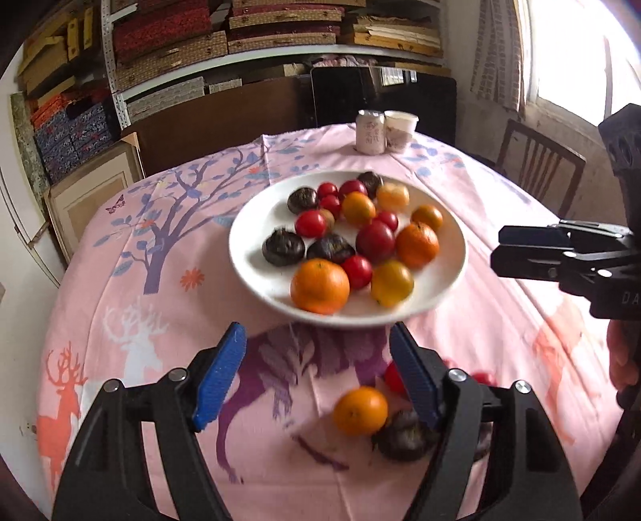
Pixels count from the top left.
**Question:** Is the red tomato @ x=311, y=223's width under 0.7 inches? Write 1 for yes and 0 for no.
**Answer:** 0

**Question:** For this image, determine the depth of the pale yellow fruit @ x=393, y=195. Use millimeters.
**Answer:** Roughly 287 millimeters from the viewpoint.

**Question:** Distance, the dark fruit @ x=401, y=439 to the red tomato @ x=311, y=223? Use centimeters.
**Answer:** Roughly 20.7 centimeters.

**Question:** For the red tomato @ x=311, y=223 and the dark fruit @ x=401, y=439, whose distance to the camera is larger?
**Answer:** The red tomato, by depth.

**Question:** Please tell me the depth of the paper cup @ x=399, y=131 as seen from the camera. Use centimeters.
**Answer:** Looks like 44.3 centimeters.

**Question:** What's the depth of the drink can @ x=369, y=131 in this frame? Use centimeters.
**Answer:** Close to 44.1 centimeters.

